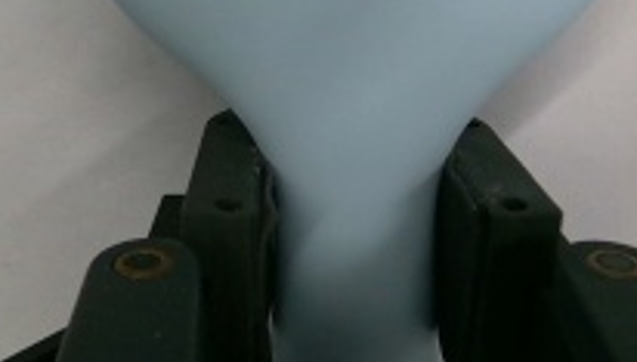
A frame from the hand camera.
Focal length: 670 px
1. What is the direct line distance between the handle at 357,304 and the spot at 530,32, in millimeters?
37 mm.
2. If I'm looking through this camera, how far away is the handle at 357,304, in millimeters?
80 mm.
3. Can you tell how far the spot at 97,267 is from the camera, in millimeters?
67 mm.
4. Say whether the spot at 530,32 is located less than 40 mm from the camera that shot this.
No.
